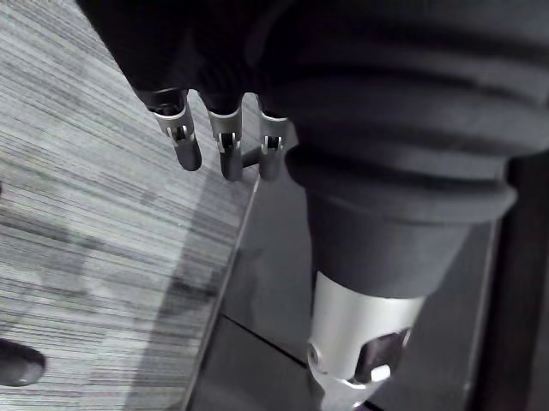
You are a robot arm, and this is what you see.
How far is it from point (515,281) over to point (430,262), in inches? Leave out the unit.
6.3
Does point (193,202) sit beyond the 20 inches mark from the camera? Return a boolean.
True
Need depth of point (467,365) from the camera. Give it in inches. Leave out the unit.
6.6
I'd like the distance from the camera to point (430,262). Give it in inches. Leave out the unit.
2.3
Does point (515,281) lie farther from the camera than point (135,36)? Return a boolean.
True
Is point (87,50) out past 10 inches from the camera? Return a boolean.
True
